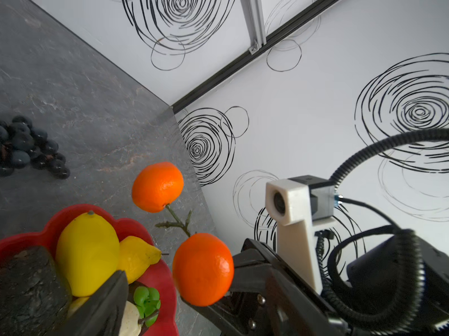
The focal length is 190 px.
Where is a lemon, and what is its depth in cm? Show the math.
Position in the image: (140, 254)
Edge pixels: (122, 240), (146, 269)
Size in pixels = sqrt((146 - 122)**2 + (269 - 240)**2) = 38 px
Real size ~ 4.9 cm
Depth = focal length * real size / size in pixels = 190 * 4.9 / 38 = 24.5 cm
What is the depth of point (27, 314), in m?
0.140
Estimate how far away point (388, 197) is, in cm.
54.6
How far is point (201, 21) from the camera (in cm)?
57.7
